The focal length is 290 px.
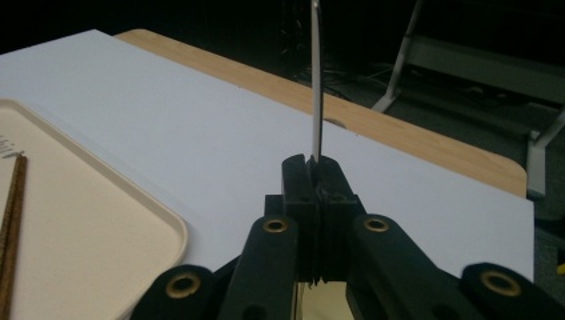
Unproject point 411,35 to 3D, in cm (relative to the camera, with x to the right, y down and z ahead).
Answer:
(64.4, -62.1, 143.7)

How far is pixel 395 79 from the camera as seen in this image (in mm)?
1590

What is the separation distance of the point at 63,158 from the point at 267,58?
1522 mm

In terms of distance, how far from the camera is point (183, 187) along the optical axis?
0.302 meters

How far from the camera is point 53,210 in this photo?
10.71 inches

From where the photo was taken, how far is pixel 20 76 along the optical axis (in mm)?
460

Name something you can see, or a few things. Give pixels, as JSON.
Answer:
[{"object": "thin handle", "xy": [316, 94]}]

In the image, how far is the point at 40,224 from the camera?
260 millimetres

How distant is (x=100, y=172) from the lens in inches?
12.05

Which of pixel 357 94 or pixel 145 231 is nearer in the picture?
pixel 145 231

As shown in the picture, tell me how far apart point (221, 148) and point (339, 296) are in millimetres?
219

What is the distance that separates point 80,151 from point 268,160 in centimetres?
21.0

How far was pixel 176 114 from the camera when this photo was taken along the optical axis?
1.307 feet

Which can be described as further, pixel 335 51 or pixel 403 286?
pixel 335 51

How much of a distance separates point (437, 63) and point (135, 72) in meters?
1.482

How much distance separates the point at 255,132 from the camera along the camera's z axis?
1.228 feet

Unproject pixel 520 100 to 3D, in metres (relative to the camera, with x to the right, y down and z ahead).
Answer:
(1.407, -0.350, 1.697)

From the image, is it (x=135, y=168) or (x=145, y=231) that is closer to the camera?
(x=145, y=231)
